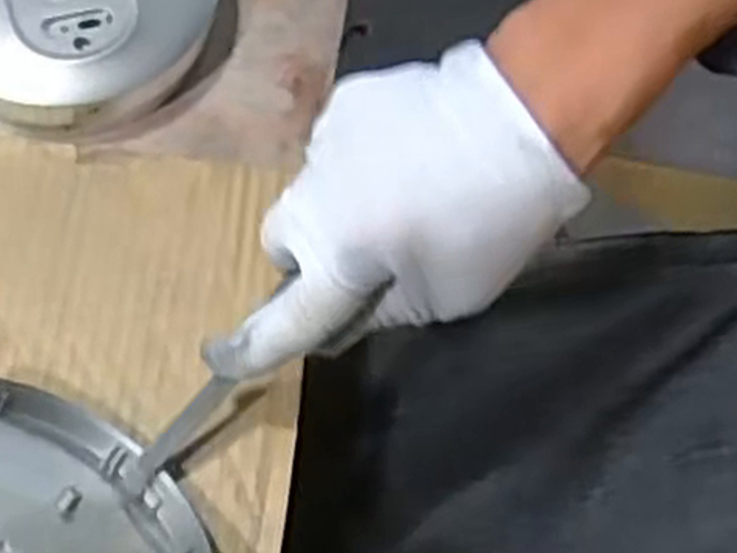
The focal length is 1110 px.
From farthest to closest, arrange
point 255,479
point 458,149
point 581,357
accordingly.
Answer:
point 581,357 > point 255,479 > point 458,149

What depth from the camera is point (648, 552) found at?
1.359ft

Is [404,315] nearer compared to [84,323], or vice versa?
[404,315]

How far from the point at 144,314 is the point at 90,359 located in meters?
0.028

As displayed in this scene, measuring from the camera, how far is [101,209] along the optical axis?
1.493 feet

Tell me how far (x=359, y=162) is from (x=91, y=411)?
0.151 m

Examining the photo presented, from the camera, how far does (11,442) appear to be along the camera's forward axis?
40.0cm

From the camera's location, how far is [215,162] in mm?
468

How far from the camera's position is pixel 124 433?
418 millimetres

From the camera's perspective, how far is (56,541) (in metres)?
0.376

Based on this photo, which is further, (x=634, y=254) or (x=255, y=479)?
(x=634, y=254)

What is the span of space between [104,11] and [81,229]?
0.312 feet

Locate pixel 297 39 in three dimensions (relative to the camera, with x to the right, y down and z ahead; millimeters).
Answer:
(-33, -109, 509)

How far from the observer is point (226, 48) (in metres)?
0.502

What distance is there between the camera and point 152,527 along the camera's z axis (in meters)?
0.405

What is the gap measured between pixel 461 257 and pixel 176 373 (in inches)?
5.15

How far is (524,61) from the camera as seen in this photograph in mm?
373

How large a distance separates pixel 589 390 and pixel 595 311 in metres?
0.041

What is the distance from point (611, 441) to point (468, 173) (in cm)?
18.4

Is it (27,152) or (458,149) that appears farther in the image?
(27,152)

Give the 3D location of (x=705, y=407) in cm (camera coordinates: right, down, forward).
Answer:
(12.3, 4.9, 44.2)

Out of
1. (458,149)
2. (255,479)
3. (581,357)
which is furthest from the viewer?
(581,357)

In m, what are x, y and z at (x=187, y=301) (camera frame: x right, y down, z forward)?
(-0.073, 0.010, 0.444)
